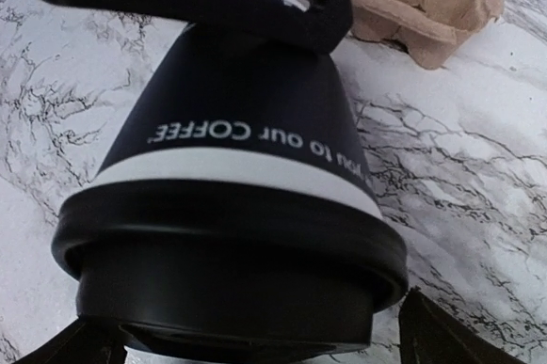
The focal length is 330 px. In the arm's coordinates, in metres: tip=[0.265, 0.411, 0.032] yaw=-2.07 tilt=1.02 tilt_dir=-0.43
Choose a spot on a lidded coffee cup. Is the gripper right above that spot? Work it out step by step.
Lidded coffee cup: pixel (239, 156)
Spot straight below the gripper: (263, 317)
Gap right in the image ≈ 0.003 m
Gap up in the image ≈ 0.024 m
Image right, in the arm's axes = (cos(yaw), sin(yaw)) = (cos(-2.07), sin(-2.07)) = (-0.479, -0.878)
Image up, in the arm's axes = (-sin(yaw), cos(yaw)) = (0.878, -0.479)
Move = gap right * image right + gap up * image up = 0.003 * (-0.479, -0.878) + 0.024 * (0.878, -0.479) = (0.020, -0.014) m
Goal = tip + move = (0.265, 0.411) + (0.020, -0.014) = (0.285, 0.397) m
Distance to move = sqrt(0.020^2 + (-0.014)^2) = 0.024 m
Lined up (within 0.02 m)? 0.024 >= 0.02, so no
